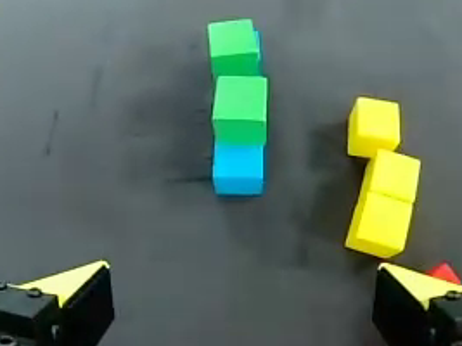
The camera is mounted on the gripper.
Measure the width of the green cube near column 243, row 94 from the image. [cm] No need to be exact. 3 cm
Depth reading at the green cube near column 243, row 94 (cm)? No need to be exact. 21 cm
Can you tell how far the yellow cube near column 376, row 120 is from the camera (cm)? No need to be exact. 23 cm
